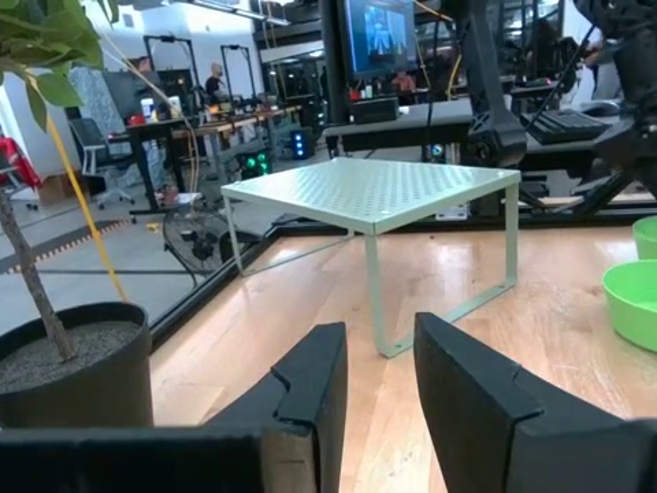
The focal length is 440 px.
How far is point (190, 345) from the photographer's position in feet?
1.63

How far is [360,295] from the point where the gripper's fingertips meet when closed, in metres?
0.45

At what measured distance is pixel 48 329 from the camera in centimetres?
33.3

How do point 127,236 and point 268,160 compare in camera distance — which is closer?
point 127,236

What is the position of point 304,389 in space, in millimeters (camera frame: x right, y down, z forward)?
(-4, 22, 68)

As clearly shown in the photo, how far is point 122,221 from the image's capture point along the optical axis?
13.789 ft

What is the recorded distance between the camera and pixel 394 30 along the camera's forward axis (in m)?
1.14

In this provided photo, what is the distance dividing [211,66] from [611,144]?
4482mm

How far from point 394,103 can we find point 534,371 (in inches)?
34.85

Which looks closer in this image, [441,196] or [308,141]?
[441,196]

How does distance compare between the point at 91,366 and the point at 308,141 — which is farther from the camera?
the point at 308,141

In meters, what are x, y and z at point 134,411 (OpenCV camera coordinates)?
(-0.149, 0.127, 0.341)

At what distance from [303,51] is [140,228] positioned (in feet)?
7.81

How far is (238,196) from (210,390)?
9.90 inches

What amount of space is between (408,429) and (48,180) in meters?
6.04

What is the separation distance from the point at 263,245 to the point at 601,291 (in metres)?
0.51

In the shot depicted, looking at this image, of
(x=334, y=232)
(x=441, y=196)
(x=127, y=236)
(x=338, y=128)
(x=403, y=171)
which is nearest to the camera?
(x=441, y=196)

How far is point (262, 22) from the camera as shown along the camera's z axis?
453.6 centimetres

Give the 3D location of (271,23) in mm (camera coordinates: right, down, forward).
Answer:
(-572, -2247, 4482)

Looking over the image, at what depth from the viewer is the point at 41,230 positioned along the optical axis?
4.41 meters

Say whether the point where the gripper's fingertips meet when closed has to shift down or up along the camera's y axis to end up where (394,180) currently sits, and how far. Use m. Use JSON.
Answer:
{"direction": "up", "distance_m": 0.097}

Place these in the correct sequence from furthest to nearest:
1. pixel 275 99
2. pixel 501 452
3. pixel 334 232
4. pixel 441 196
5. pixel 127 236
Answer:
pixel 275 99 > pixel 127 236 > pixel 334 232 > pixel 441 196 > pixel 501 452

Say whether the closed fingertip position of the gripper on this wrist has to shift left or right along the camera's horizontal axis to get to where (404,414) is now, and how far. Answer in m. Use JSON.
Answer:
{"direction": "right", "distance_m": 0.048}

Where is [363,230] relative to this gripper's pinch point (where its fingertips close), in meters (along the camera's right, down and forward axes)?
(0.019, -0.034, 0.272)

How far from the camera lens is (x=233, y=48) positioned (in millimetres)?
4403

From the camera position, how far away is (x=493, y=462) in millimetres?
63

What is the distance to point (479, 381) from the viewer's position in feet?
0.23
